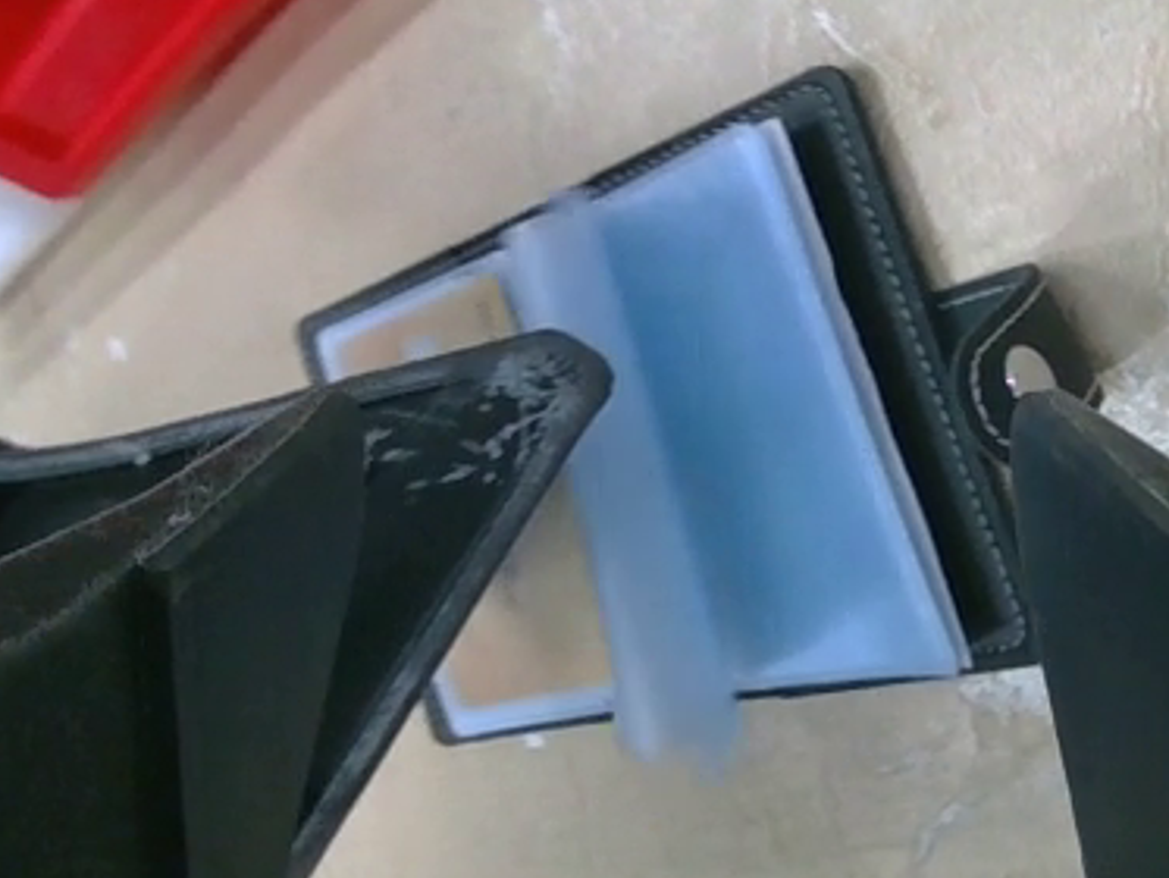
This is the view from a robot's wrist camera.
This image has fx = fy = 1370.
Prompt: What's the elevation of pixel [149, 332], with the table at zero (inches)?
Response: 0.0 inches

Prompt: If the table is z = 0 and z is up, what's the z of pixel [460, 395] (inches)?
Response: 2.8 inches

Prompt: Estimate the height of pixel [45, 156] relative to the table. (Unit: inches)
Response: 1.5 inches

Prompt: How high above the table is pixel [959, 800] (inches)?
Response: 0.0 inches

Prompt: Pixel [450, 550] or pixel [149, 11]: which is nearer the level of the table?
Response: pixel [149, 11]

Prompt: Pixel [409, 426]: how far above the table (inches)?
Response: 3.0 inches

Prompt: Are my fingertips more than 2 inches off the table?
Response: yes

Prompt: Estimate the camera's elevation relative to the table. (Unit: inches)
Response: 7.9 inches

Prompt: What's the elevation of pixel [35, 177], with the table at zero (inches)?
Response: 1.5 inches

